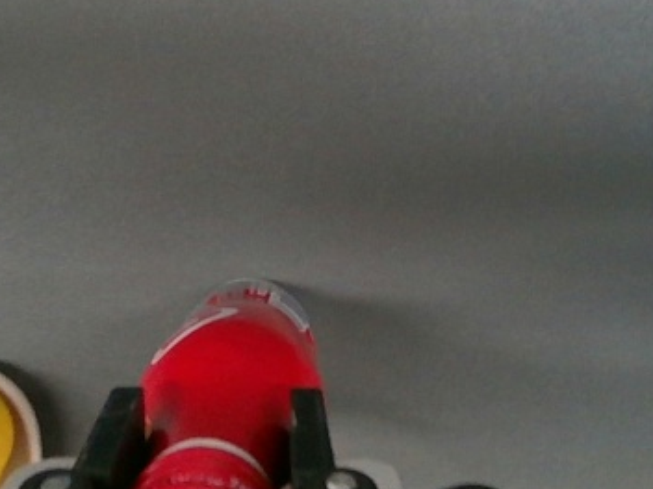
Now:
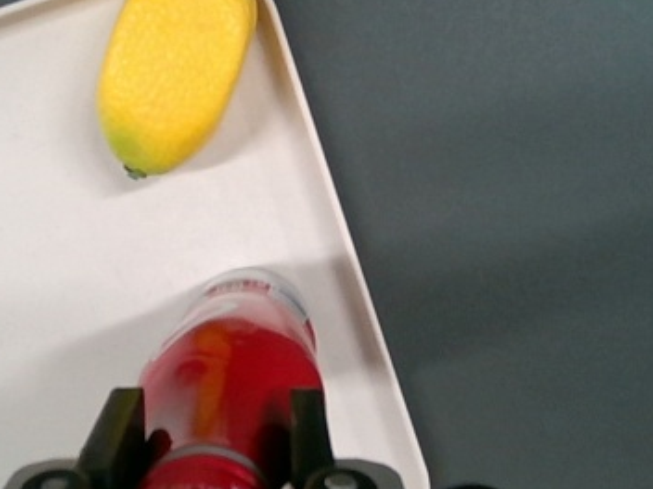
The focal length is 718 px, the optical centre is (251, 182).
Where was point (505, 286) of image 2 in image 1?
out of view
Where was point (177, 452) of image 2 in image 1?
moved
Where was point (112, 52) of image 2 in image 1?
out of view
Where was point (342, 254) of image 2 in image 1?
out of view
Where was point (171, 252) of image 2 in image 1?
out of view
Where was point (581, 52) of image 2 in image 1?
out of view
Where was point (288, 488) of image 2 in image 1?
moved
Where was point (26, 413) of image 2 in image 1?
out of view
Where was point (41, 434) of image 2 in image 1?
out of view
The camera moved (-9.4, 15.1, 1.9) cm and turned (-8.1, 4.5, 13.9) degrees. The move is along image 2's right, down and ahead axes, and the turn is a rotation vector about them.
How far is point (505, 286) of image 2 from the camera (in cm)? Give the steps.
Match in image 1: out of view, so can't triangulate
Depth ~ 30.2 cm
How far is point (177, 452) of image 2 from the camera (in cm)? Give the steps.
Match in image 1: it moved, so can't triangulate
Depth ~ 12.7 cm
